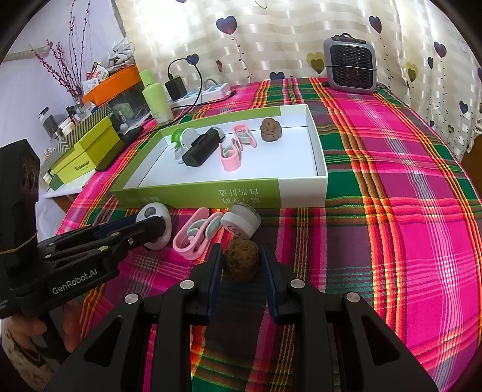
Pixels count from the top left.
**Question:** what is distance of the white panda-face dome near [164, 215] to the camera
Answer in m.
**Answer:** approximately 0.160 m

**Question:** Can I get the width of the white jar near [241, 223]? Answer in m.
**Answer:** approximately 0.026 m

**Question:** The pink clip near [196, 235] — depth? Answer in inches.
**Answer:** approximately 5.5 in

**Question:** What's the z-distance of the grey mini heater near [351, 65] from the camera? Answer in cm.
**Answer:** approximately 24.9 cm

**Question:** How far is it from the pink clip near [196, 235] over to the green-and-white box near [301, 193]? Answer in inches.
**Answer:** approximately 3.5 in

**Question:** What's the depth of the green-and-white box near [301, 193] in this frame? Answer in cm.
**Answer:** approximately 13.7 cm

